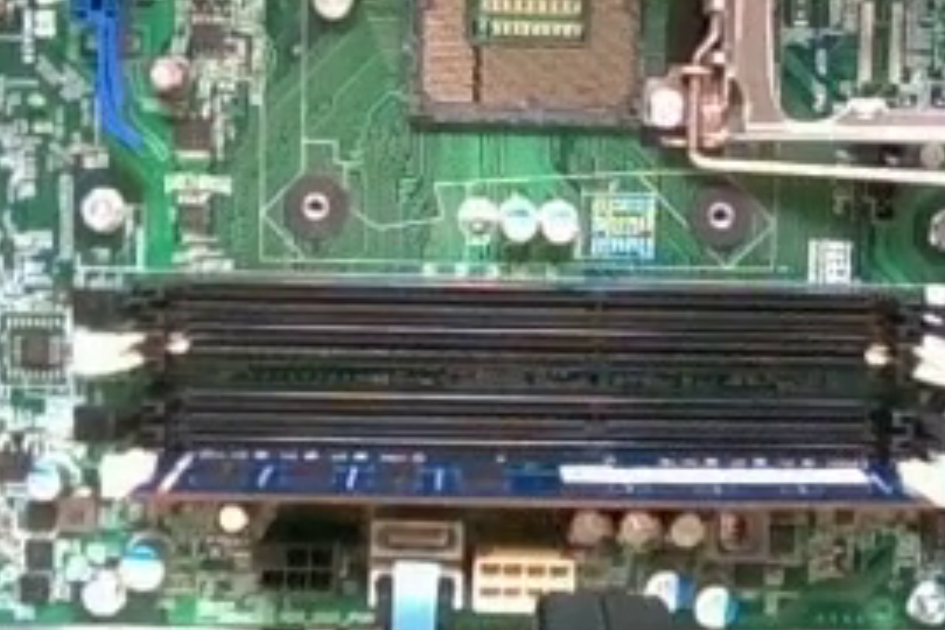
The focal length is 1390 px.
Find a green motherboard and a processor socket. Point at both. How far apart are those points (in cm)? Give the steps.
Green motherboard: at (330, 159), depth ≈ 25.5 cm
Processor socket: at (523, 1), depth ≈ 25.2 cm
Gap across the image ≈ 4.5 cm
Depth gap = 25.5 − 25.2 = 0.3 cm
Distance = √(gap across the image² + depth gap²) = √(4.5² + 0.3²) = 4.5 cm
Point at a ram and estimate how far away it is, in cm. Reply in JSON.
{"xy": [537, 463], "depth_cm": 24.9}
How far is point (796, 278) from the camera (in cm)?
25.9
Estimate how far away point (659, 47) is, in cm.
25.3
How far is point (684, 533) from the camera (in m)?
0.251
